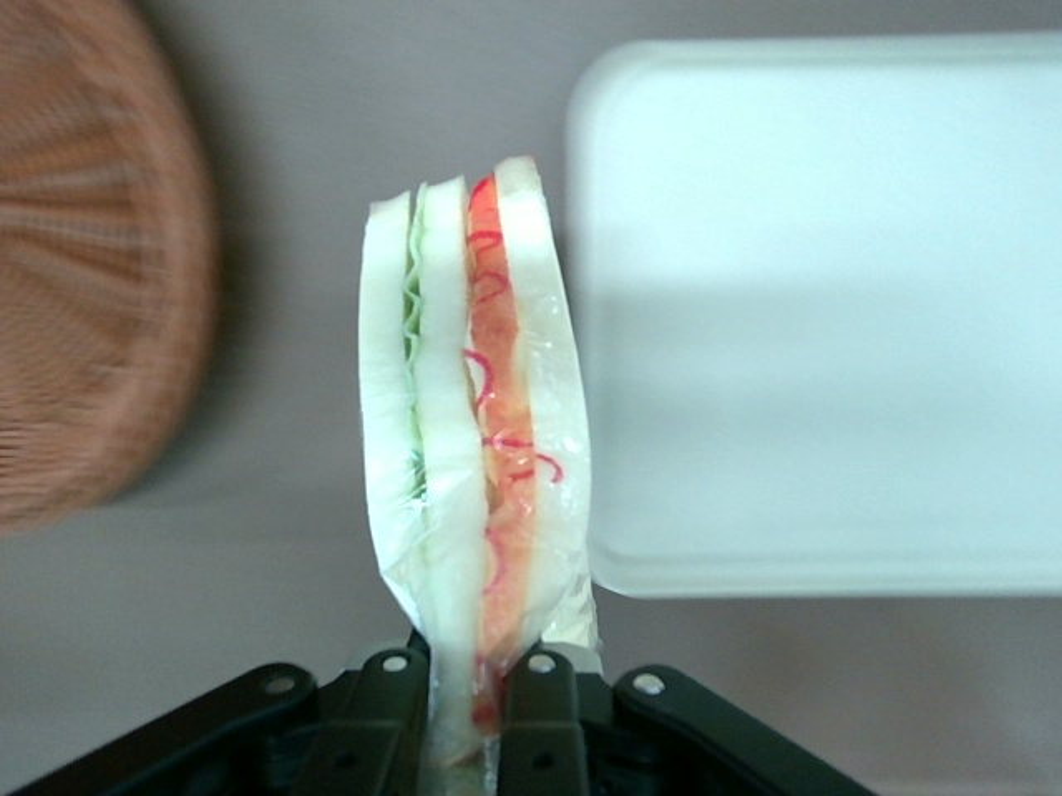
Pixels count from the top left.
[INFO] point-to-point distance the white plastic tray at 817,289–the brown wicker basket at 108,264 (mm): 323
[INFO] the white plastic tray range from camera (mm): 297
